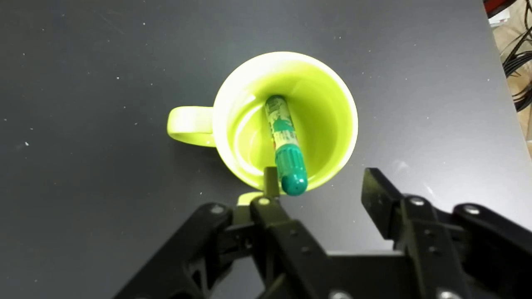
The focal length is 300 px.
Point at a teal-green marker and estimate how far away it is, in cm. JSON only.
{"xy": [286, 139], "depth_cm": 19.2}
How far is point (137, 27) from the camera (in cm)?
28.2
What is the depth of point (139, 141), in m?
0.271
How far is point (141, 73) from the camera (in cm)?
27.8
